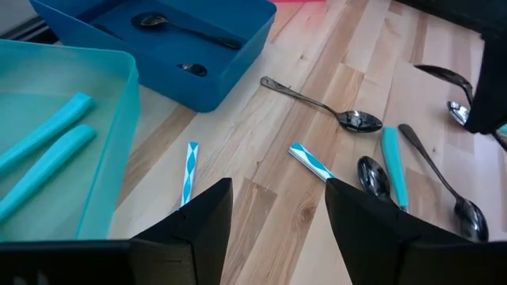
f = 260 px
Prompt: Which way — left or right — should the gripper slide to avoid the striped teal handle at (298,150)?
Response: Left

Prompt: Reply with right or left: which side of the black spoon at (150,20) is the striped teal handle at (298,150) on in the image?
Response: Right

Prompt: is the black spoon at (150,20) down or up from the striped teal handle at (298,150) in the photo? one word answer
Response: Up

